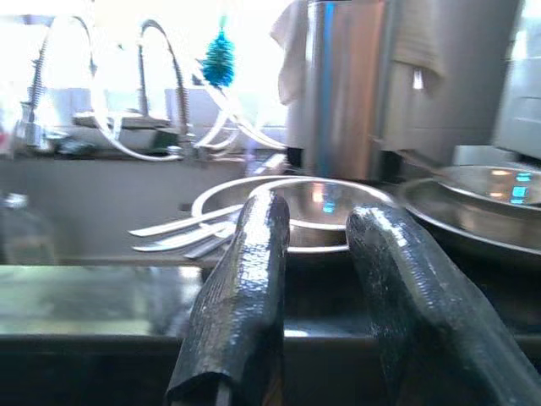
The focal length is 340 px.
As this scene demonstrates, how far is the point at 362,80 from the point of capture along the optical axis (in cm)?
43.6

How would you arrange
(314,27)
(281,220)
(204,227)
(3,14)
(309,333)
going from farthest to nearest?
1. (3,14)
2. (314,27)
3. (204,227)
4. (309,333)
5. (281,220)

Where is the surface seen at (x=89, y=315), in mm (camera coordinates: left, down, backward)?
(118, 76, -221)

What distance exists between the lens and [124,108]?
2.317ft

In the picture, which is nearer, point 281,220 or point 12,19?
point 281,220

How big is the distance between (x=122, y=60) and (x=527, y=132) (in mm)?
716

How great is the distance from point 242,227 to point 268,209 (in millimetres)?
13

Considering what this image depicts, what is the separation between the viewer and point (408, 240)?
7.2 cm

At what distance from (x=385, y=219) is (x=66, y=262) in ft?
2.679

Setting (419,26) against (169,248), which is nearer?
(169,248)

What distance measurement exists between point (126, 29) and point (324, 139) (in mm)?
450

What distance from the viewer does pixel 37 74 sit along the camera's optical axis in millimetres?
658

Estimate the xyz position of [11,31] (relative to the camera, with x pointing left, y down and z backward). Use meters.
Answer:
(0.504, -0.328, -0.661)

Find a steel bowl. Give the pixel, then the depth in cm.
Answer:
(330, 199), 33.3 cm

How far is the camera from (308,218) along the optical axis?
0.322 m

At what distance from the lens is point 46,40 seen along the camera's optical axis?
64.6 centimetres

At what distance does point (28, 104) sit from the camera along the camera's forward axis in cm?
66.2

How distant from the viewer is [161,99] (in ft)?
2.224
